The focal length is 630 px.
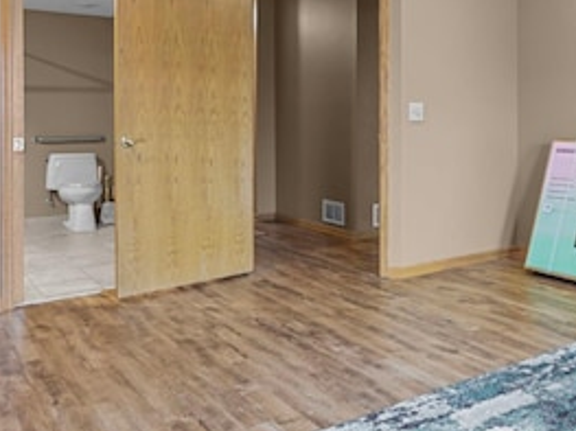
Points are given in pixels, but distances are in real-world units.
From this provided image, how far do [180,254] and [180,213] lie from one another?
0.26 meters

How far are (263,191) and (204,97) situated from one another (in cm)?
282

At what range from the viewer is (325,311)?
367 cm

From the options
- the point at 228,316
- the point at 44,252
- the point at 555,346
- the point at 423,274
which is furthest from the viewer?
the point at 44,252

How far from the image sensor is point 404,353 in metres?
2.97

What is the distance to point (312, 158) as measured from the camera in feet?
20.7

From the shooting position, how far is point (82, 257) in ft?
17.6

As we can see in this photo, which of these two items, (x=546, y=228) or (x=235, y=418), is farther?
(x=546, y=228)

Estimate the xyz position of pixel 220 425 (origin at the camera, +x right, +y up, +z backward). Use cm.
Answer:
(-22, -72, -240)

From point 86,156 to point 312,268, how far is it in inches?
142

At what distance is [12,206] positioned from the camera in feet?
12.9

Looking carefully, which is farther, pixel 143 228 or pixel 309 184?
pixel 309 184

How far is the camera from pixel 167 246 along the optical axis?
417 cm

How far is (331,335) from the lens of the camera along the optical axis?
10.7 ft

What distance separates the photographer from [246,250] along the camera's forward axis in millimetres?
4499

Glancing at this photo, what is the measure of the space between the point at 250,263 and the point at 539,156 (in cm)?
226

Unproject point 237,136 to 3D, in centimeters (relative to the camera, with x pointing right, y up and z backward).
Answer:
(-32, 55, -434)

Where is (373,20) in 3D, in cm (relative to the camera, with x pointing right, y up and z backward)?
(76, 173, -538)

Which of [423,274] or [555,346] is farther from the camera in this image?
[423,274]

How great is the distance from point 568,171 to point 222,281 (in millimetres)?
2477

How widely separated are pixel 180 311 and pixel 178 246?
0.56 m

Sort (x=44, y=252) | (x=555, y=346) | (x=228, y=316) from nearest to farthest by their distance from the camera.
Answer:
(x=555, y=346)
(x=228, y=316)
(x=44, y=252)

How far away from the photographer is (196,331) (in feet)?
11.2
